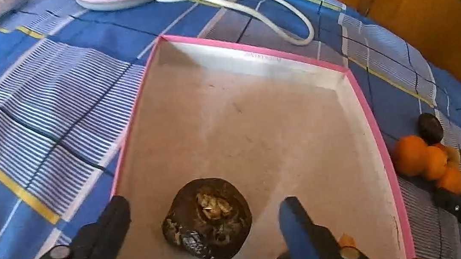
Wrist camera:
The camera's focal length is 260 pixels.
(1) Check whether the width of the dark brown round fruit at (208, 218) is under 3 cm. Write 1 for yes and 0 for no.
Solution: 0
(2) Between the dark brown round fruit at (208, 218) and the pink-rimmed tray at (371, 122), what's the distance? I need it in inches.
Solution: 6.4 in
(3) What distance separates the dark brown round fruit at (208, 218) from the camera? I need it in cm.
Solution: 12.9 cm
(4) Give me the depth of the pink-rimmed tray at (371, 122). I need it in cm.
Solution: 19.2 cm
